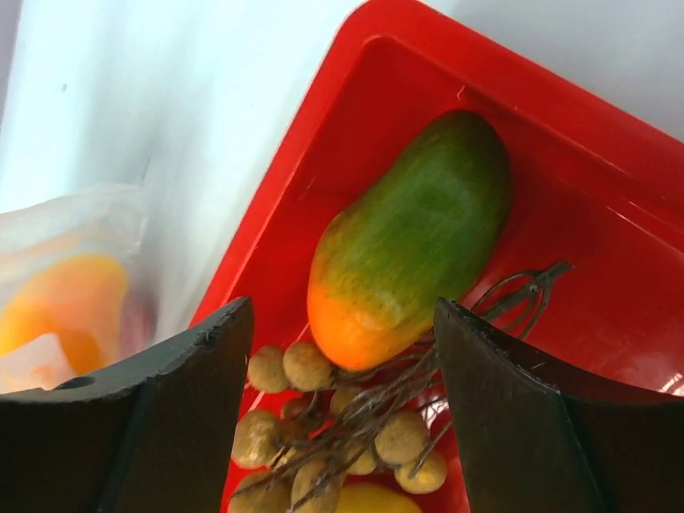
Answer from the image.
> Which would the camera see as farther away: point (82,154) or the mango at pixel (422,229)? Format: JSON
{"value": "point (82,154)"}
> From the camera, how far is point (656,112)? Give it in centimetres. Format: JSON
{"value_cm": 16.0}
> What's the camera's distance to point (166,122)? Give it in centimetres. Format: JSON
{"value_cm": 31.3}
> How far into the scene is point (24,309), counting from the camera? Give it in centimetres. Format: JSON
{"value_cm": 23.6}
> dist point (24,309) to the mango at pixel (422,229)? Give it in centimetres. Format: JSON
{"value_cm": 22.8}
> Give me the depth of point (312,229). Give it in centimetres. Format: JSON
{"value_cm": 19.7}
